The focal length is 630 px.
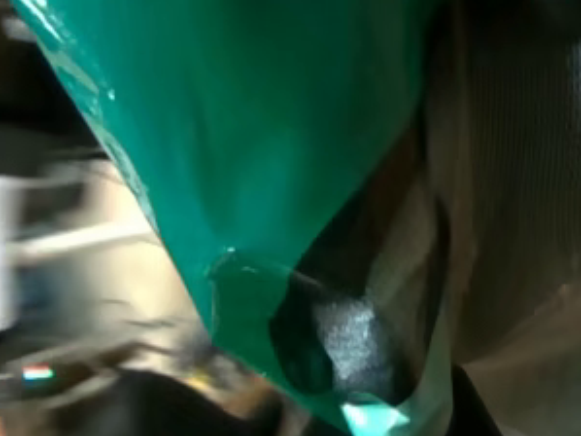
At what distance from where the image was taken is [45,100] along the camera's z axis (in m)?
0.300

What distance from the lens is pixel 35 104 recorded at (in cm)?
29.8

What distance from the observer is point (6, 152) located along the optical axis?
0.302 meters

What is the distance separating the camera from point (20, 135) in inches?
11.80

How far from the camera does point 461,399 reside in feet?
0.249
